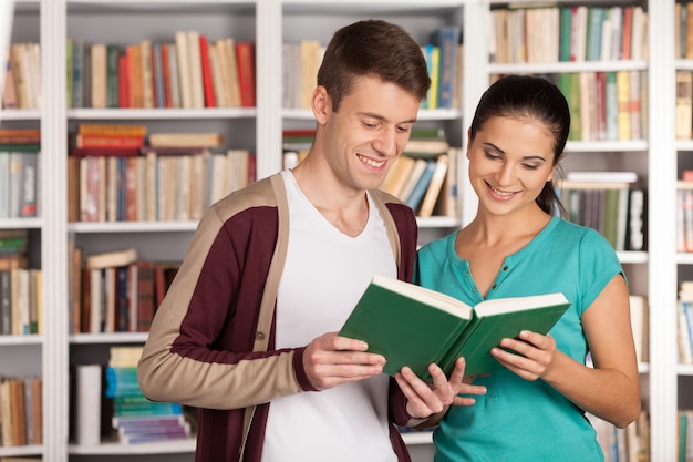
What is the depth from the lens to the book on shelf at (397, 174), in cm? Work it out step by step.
Opposite edges: (408, 157), (388, 193)
Actual size parallel to the image plane ~ 16.7 cm
Size in the image = sqrt((408 - 388)**2 + (193 - 157)**2) = 41 px
Focal length ~ 890 px
Depth = focal length * actual size / size in the image = 890 * 16.7 / 41 = 362.5 cm
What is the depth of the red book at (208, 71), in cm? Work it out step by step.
Opposite edges: (204, 36), (210, 107)
Actual size parallel to the image plane ~ 28.5 cm
Size in the image = sqrt((210 - 204)**2 + (107 - 36)**2) = 71 px
Depth = focal length * actual size / size in the image = 890 * 28.5 / 71 = 357.3 cm
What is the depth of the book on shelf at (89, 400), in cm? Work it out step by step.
Opposite edges: (88, 365), (88, 446)
Actual size parallel to the image plane ~ 31.8 cm
Size in the image = 446 - 365 = 81 px
Depth = focal length * actual size / size in the image = 890 * 31.8 / 81 = 349.4 cm
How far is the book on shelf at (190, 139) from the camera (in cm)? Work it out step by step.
Opposite edges: (148, 140), (223, 140)
Actual size parallel to the image plane ~ 29.8 cm
Size in the image = 223 - 148 = 75 px
Depth = focal length * actual size / size in the image = 890 * 29.8 / 75 = 353.6 cm
